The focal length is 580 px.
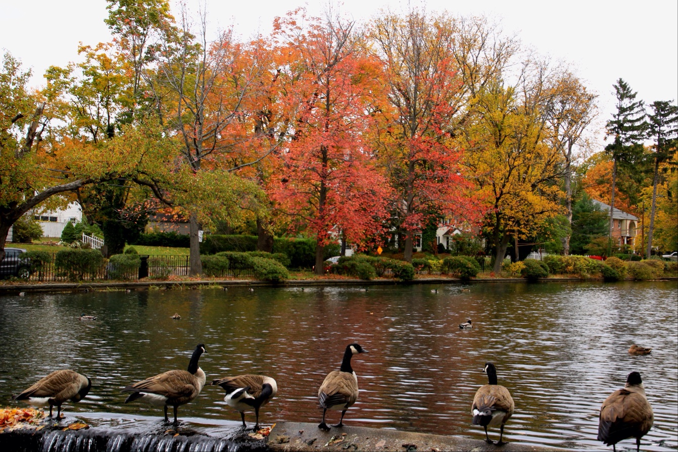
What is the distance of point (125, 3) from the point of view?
111 feet

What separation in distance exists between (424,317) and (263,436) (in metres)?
14.7

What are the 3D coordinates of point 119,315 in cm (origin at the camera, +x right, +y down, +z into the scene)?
(-704, 287, 1858)

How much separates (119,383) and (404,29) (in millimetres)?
40092

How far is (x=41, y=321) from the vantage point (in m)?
16.5

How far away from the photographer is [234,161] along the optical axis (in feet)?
126

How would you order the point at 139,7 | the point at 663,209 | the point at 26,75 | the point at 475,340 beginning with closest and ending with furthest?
1. the point at 475,340
2. the point at 26,75
3. the point at 139,7
4. the point at 663,209

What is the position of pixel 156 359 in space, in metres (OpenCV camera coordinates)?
(-3.71, 2.72, 11.76)

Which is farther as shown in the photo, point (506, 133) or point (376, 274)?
point (506, 133)

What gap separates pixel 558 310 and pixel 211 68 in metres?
23.2

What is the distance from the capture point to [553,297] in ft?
102

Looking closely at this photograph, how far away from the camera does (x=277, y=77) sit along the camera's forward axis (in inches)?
1505

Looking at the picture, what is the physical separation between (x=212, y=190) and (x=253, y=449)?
22.1 m

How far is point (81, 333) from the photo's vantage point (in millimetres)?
14797

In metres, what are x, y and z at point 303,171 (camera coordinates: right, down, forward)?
(-2.18, -3.39, 35.91)

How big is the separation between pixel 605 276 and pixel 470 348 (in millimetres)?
39474

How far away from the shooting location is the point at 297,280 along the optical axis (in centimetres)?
3428

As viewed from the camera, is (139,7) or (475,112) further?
(475,112)

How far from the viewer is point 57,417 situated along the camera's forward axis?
705 cm

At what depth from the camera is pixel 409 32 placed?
139 ft

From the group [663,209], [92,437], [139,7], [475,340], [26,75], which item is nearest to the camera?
[92,437]

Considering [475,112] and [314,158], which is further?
[475,112]

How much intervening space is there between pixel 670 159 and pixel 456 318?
5457 cm
